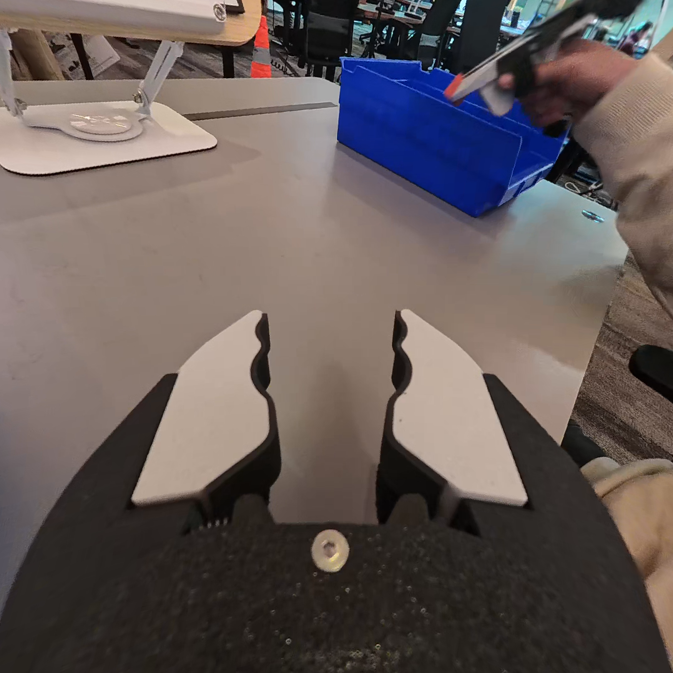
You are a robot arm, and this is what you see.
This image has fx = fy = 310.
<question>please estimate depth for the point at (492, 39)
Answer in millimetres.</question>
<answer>Roughly 1913 mm.</answer>
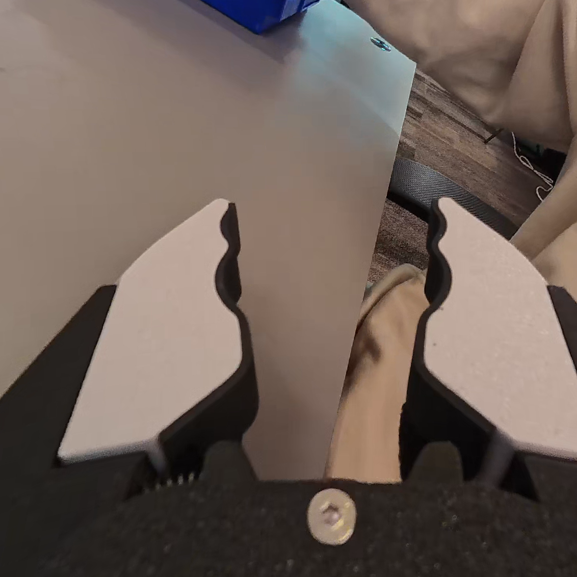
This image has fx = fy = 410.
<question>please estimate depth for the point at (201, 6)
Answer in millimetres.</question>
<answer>Roughly 394 mm.</answer>
